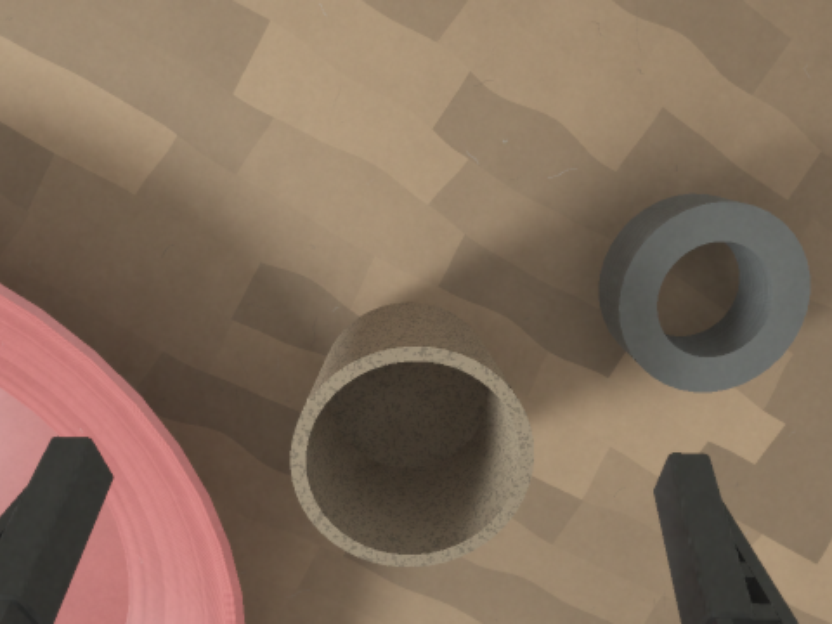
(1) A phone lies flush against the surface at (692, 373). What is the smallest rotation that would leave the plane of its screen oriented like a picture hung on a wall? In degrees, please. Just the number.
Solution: 90
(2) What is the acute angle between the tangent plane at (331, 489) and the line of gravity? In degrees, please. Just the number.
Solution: 3
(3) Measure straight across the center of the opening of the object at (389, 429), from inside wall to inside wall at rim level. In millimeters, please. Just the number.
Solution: 49
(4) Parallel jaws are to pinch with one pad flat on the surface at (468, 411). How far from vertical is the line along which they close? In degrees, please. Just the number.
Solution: 0
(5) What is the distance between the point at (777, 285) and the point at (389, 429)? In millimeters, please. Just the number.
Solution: 113
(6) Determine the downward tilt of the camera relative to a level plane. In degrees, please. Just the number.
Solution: 74
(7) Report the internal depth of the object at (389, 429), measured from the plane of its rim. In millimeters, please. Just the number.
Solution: 39
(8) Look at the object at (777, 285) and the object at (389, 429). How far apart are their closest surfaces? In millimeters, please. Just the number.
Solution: 34
